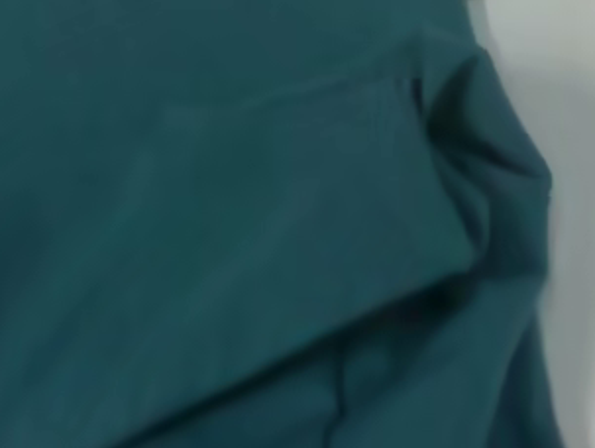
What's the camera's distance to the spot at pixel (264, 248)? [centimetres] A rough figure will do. Approx. 26 cm.
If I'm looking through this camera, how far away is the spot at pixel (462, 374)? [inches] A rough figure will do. Approx. 9 in.
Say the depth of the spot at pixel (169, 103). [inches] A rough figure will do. Approx. 13 in.
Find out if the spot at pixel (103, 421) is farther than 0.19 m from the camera Yep.
